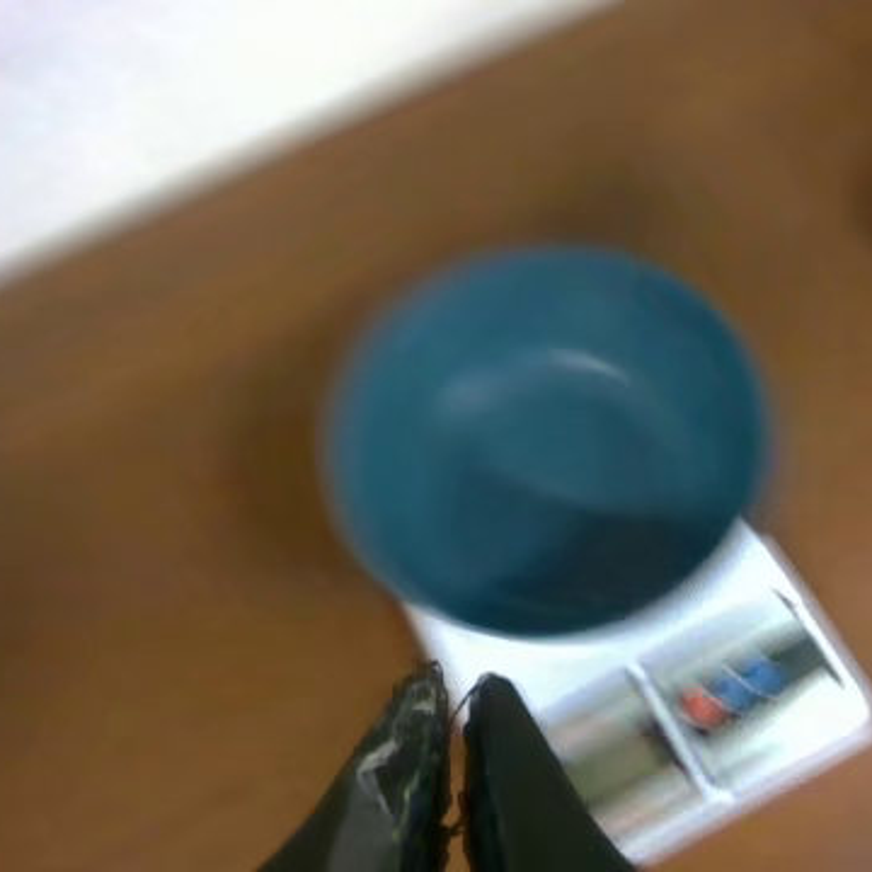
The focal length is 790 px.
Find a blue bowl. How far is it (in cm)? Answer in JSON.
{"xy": [548, 422], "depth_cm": 36.8}
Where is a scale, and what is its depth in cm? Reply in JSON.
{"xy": [698, 703], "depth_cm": 32.5}
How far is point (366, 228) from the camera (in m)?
0.493
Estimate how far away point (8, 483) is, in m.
0.452
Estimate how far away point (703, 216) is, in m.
0.456
